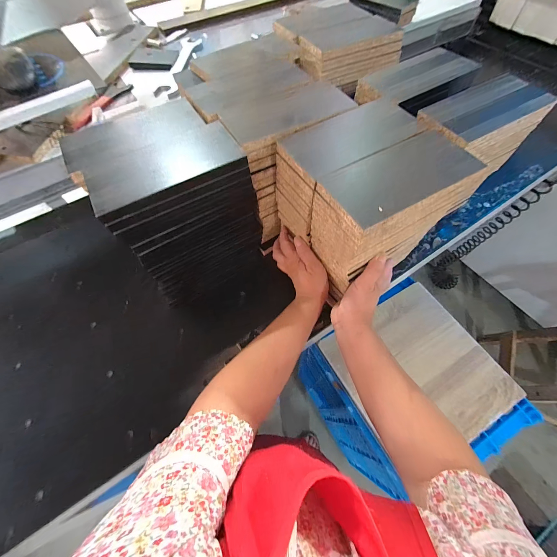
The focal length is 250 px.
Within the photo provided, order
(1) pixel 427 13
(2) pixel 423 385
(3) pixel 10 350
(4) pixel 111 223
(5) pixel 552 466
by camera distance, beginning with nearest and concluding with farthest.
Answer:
(4) pixel 111 223 → (3) pixel 10 350 → (2) pixel 423 385 → (1) pixel 427 13 → (5) pixel 552 466

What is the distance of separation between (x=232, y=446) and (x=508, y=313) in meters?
1.849

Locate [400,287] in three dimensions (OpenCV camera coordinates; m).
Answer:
(0.382, 0.027, 0.781)

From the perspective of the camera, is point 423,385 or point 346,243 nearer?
point 346,243

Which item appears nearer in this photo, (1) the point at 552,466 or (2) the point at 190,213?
(2) the point at 190,213

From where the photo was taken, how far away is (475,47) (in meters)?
0.973

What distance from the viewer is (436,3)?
3.012ft

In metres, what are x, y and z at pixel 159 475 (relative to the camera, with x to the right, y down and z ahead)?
(-0.097, 0.161, 0.204)

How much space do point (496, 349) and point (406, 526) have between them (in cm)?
141.1

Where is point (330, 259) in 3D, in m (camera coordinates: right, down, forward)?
(0.078, -0.029, 0.378)

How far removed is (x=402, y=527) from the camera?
21.8 centimetres

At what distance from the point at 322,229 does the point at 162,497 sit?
1.042 ft

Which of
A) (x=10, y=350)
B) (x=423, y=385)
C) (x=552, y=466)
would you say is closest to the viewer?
(x=10, y=350)

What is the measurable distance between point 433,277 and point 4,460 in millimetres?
1832

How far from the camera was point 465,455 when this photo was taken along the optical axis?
28.0 cm

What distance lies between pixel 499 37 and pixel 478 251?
0.949 metres

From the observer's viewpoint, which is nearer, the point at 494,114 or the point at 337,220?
the point at 337,220

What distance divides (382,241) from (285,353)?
201 mm

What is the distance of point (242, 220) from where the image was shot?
1.388 feet

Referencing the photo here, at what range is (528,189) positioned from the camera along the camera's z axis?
101.7cm

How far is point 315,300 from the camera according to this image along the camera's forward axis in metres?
0.397

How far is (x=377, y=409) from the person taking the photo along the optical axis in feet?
1.068

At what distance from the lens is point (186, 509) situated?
0.582 feet
